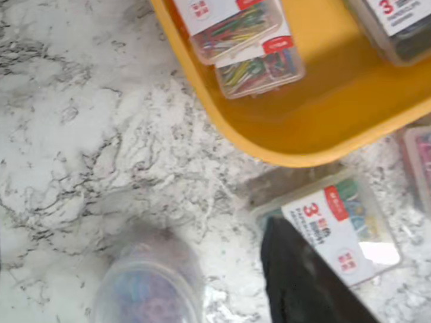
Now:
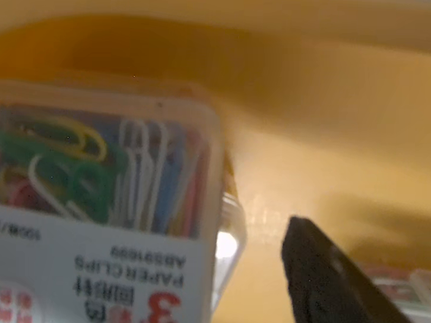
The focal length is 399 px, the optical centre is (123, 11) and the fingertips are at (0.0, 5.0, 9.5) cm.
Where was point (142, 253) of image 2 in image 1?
out of view
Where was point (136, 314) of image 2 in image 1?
out of view
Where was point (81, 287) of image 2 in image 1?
out of view
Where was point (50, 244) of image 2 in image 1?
out of view
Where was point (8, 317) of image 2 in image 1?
[200, 14]
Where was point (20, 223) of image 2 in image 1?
out of view
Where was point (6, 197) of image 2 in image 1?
out of view
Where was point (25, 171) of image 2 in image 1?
out of view
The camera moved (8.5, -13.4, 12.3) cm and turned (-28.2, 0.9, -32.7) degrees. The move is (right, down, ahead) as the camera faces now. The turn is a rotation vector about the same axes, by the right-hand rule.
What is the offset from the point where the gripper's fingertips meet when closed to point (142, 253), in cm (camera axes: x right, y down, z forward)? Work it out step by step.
Same point in image 1: out of view, so can't triangulate
Estimated depth ≈ 7.4 cm
Right of the camera ≈ 0.3 cm
Down from the camera ≈ 4.2 cm
From the fingertips = (right, down, depth) - fingertips = (0.3, 4.2, 7.4) - (0.0, 5.0, 9.5) = (0.3, -0.8, -2.1) cm
Would closing now pinch that exact spot? maybe
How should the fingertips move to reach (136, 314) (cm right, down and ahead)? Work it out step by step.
Same point in image 1: out of view, so can't triangulate
Estimated depth ≈ 7.5 cm
Right of the camera ≈ 0.2 cm
Down from the camera ≈ 5.4 cm
From the fingertips = (right, down, depth) - fingertips = (0.2, 5.4, 7.5) - (0.0, 5.0, 9.5) = (0.2, 0.4, -2.0) cm
Would closing now pinch that exact spot? yes
